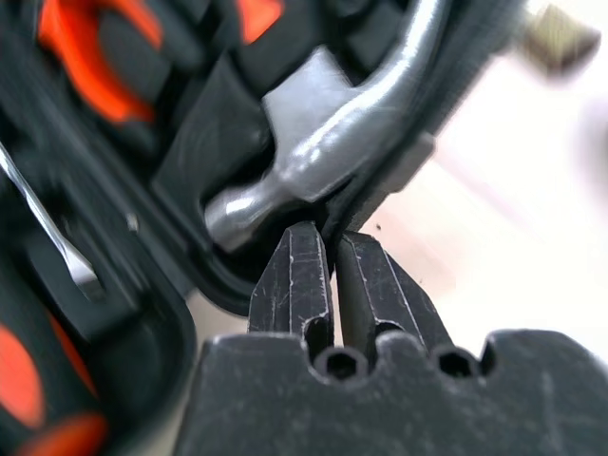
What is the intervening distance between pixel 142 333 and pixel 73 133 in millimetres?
85

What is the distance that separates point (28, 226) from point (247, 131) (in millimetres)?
95

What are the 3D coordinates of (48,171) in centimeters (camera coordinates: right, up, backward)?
(-10.2, 2.1, -14.9)

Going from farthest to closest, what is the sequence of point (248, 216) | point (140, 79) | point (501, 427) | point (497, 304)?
point (497, 304), point (140, 79), point (248, 216), point (501, 427)

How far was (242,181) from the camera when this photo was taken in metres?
0.117

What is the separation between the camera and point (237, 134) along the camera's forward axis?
0.368 feet

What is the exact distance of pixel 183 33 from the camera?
11.9 centimetres

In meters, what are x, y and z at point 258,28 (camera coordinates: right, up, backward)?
(-0.012, 0.055, -0.106)

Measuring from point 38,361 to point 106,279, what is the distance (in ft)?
0.110

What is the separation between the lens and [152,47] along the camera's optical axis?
12.6 cm

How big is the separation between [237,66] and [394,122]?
0.167ft

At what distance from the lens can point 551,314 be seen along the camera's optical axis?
7.15 inches

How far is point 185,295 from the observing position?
0.136 meters

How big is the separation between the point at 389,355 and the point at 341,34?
84 millimetres

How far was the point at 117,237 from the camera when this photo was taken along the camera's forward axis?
141 millimetres

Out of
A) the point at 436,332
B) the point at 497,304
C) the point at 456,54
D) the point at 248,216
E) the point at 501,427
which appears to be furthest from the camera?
the point at 497,304

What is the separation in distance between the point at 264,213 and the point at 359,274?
43mm

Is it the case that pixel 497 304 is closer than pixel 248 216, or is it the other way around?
pixel 248 216

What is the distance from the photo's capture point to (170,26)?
0.121 metres

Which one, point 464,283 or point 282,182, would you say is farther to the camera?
point 464,283

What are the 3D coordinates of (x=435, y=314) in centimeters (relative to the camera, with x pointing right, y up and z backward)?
(2.4, -1.6, -6.7)

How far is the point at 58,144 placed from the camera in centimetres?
15.0

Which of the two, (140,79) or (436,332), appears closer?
(436,332)
